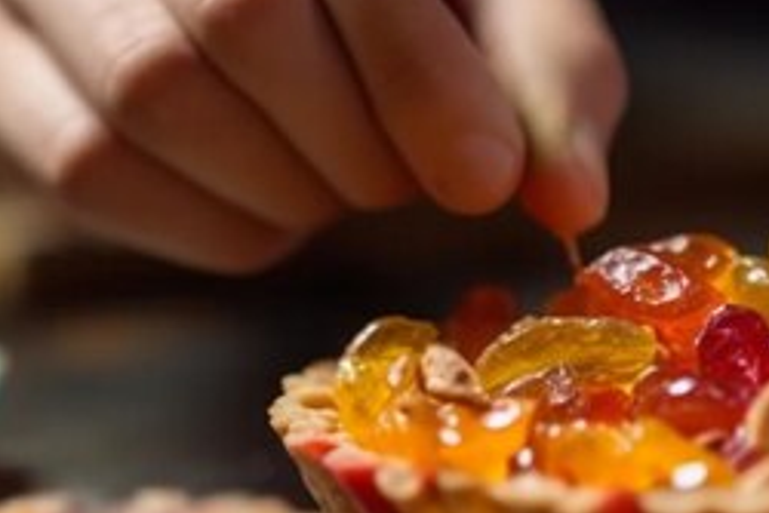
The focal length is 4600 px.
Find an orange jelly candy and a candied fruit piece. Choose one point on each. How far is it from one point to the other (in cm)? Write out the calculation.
Orange jelly candy: pixel (570, 351), depth ≈ 58.4 cm
Candied fruit piece: pixel (625, 456), depth ≈ 55.4 cm
Gap across the image ≈ 1.3 cm
Depth gap = 58.4 − 55.4 = 3.0 cm
Distance = √(gap across the image² + depth gap²) = √(1.3² + 3.0²) = 3.3 cm
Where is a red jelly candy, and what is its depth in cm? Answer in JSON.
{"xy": [647, 293], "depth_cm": 60.1}
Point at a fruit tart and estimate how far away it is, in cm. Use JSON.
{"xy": [761, 443], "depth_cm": 55.3}
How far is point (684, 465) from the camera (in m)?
0.552
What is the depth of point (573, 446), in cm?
55.7
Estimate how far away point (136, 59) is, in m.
0.642
